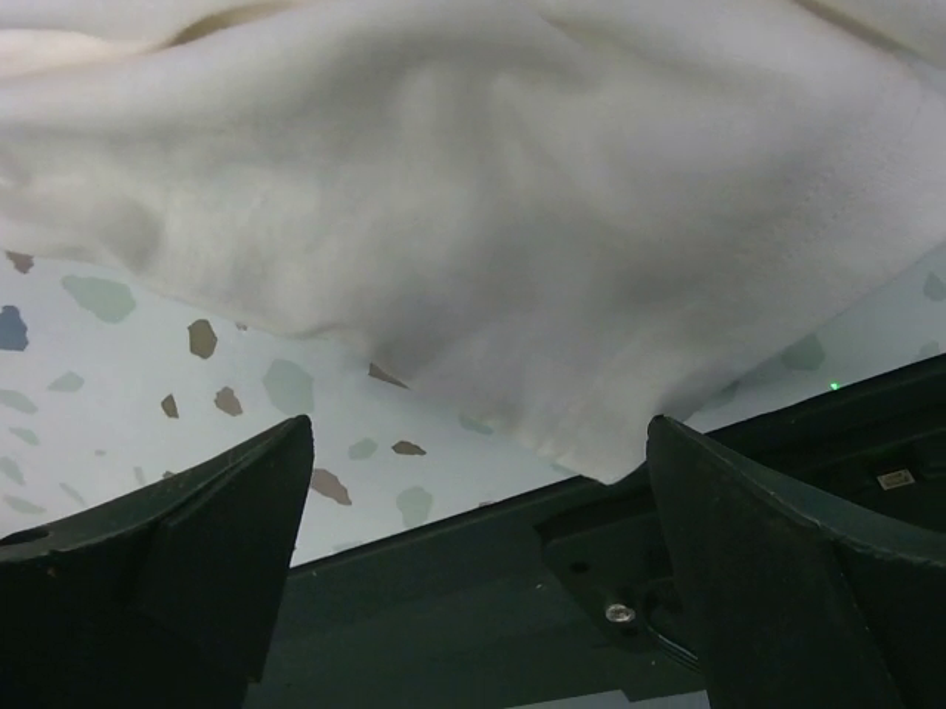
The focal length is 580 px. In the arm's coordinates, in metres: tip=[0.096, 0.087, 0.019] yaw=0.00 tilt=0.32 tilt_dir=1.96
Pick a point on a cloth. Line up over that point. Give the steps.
Cloth: at (566, 210)
Where the gripper would land: (487, 394)
Offset right in the image ≈ 0.018 m
Offset up in the image ≈ 0.054 m
Image right, in the arm's axes = (cos(yaw), sin(yaw)) = (cos(0.00), sin(0.00)) = (1.000, 0.000)
Image up, in the arm's axes = (-sin(yaw), cos(yaw)) = (0.000, 1.000)
Move = offset right * image right + offset up * image up = 0.018 * (1.000, 0.000) + 0.054 * (0.000, 1.000) = (0.018, 0.054) m
Target = tip + move = (0.096, 0.087) + (0.018, 0.054) = (0.114, 0.141) m
Distance to move = sqrt(0.018^2 + 0.054^2) = 0.057 m
Lined up before the move (within 0.02 m)? 0.057 >= 0.02, so no
